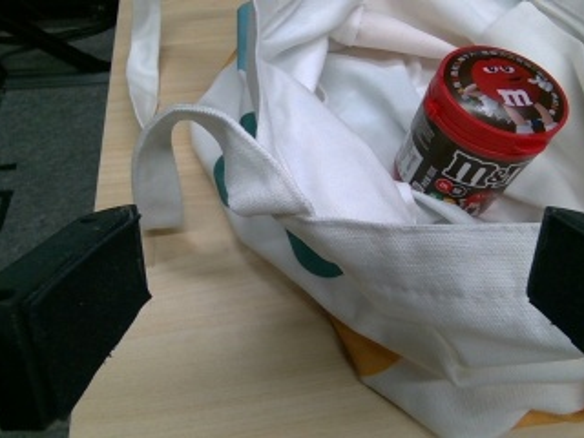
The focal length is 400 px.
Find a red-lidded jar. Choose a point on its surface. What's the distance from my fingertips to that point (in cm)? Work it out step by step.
Where the fingertips would meet: at (343, 226), depth ≈ 11.2 cm
Red-lidded jar: at (491, 114), depth ≈ 17.8 cm
Ahead = object depth − fingertip depth = 17.8 − 11.2 = 6.6 cm
Right of the fingertips ≈ 7.3 cm
Down from the fingertips ≈ -4.9 cm
Straight-line distance = √(ahead² + right² + down²) = √(6.6² + 7.3² + (-4.9)²) = 11.0 cm
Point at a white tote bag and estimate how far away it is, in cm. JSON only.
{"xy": [411, 269], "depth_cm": 13.0}
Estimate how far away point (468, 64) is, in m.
0.194
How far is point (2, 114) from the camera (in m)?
1.114
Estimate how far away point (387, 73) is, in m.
0.297
